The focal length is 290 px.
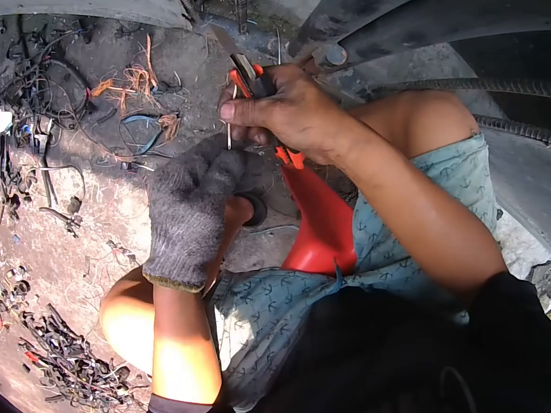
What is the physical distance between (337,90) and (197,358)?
512 millimetres

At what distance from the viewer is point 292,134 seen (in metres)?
0.21

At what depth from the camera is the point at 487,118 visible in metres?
0.27

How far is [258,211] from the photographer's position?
2.338 feet

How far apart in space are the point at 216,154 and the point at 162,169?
49 mm

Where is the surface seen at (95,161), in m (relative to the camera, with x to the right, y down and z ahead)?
(-0.489, -0.135, 0.682)

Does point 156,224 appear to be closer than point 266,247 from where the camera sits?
Yes

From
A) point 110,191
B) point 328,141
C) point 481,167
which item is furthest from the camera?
point 110,191

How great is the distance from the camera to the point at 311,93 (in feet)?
0.69

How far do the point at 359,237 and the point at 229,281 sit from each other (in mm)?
186

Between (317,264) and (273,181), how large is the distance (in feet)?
1.33

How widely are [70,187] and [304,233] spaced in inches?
27.15

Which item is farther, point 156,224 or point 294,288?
point 294,288

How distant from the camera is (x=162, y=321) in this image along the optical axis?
0.25 metres

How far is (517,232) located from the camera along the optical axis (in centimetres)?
85.3

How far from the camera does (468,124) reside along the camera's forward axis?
26.9cm

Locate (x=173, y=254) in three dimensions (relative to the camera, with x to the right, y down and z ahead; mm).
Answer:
(-85, 38, 231)

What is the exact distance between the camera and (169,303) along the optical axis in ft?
0.81

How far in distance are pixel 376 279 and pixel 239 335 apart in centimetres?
18.5

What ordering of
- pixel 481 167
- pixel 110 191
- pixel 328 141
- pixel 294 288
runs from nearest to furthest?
pixel 328 141 → pixel 481 167 → pixel 294 288 → pixel 110 191

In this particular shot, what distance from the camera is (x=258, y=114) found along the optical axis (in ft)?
0.71

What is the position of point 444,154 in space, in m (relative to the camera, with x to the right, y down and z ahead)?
(0.176, -0.059, 0.269)
